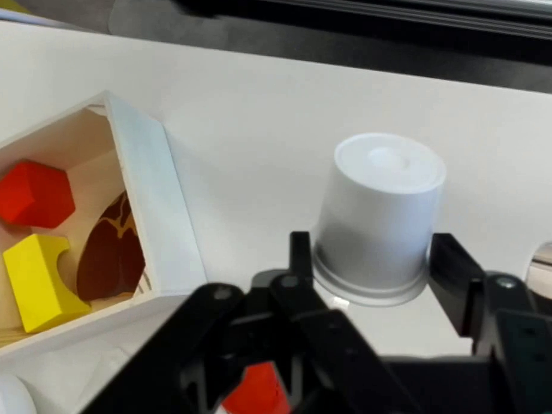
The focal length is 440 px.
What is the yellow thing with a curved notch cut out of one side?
It looks like a yellow toy building block shaped like an arch.
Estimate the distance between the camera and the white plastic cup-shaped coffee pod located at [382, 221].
13.7 cm
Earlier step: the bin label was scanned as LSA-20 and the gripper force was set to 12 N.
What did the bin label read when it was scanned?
The bin label read LSA-20.
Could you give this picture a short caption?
A black robotic gripper holds a white pod above a white table beside an open box of colorful objects.
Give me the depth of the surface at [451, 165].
26.7 cm
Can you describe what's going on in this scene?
A black gripper is holding an upside-down white cup-shaped pod over a white surface. To the left is an open box with a red block, a yellow block and a dark brown object with yellow-orange markings inside. Another red object is partly hidden behind the gripper.
